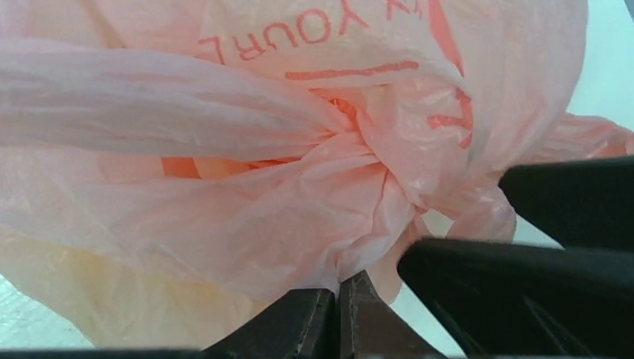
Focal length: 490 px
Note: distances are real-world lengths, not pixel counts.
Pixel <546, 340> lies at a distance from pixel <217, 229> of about 10 centimeters.
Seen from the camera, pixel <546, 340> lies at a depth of 10 centimeters.
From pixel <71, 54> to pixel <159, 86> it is 3 centimeters.
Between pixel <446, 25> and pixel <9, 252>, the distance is 19 centimeters.
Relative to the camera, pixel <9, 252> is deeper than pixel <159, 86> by 4 centimeters.
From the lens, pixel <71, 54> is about 16 centimeters away.
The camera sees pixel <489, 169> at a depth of 17 centimeters.
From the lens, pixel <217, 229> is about 15 centimeters away.
